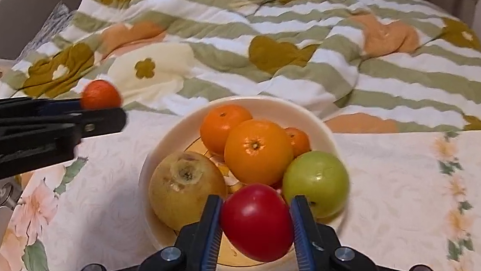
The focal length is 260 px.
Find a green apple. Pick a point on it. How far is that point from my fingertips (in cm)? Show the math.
Where the fingertips would meet: pixel (257, 210), depth ≈ 12.9 cm
Green apple: pixel (316, 183), depth ≈ 18.9 cm
Forward = object depth - fingertip depth = 18.9 - 12.9 = 6.0 cm
Right of the fingertips ≈ 4.3 cm
Down from the fingertips ≈ -0.3 cm
Straight-line distance = sqrt(forward^2 + right^2 + down^2) = sqrt(6.0^2 + 4.3^2 + (-0.3)^2) = 7.4 cm
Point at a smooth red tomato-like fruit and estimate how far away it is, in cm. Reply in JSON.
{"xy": [257, 222], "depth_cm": 10.1}
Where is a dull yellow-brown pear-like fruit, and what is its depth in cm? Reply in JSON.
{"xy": [186, 190], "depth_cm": 20.3}
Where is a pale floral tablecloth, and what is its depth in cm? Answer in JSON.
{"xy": [405, 209], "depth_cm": 23.1}
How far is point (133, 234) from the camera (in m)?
0.246
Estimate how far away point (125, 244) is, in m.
0.239
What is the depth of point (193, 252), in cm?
7.7
